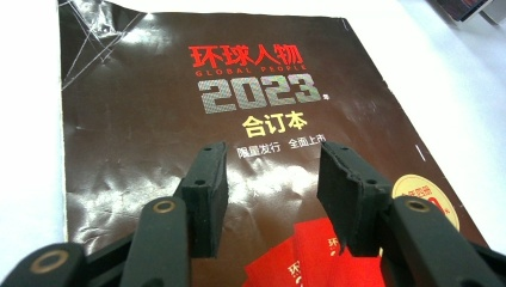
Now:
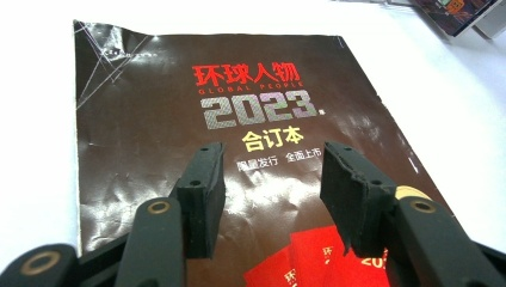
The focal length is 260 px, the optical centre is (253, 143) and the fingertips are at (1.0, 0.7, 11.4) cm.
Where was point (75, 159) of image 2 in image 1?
[61, 144]
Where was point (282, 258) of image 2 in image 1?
[285, 250]
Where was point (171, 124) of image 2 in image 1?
[166, 108]
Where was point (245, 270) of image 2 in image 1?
[246, 263]
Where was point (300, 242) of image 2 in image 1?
[304, 232]
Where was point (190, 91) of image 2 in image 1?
[186, 73]
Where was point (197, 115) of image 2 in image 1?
[194, 98]
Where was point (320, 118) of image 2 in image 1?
[324, 103]
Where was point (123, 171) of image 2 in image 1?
[114, 157]
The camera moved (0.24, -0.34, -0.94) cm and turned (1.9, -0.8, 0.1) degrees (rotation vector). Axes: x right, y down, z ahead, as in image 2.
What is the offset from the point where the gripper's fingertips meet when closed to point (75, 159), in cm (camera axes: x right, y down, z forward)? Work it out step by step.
Same point in image 1: (61, 144)
Lens distortion: small
With the camera's turn undone = (61, 144) rotated by (-1.9, 0.8, -0.1) degrees = (66, 153)
Disparity in x = 66 - 75 = -9 px, too small to triangulate
Estimated depth: about 12.5 cm
Right of the camera = (x - centre x) * depth / focal length = (75 - 253) * 12.5 / 260 = -8.6 cm
Down from the camera = (y - centre y) * depth / focal length = (159 - 143) * 12.5 / 260 = 0.8 cm
Offset = (right, down, depth) - fingertips = (-8.6, 0.8, 12.5) - (1.0, 0.7, 11.4) = (-9.6, 0.1, 1.1) cm
Would closing now pinch that exact spot? no
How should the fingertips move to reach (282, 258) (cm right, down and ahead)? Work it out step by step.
Same point in image 1: (285, 250)
Lens distortion: small
With the camera's turn undone = (285, 250) rotated by (-1.9, 0.8, -0.1) degrees = (289, 260)
Disparity in x = 289 - 282 = 7 px, too small to triangulate
Estimated depth: about 12.7 cm
Right of the camera = (x - centre x) * depth / focal length = (282 - 253) * 12.7 / 260 = 1.4 cm
Down from the camera = (y - centre y) * depth / focal length = (258 - 143) * 12.7 / 260 = 5.6 cm
Offset = (right, down, depth) - fingertips = (1.4, 5.6, 12.7) - (1.0, 0.7, 11.4) = (0.4, 4.9, 1.3) cm
Would closing now pinch that exact spot? no
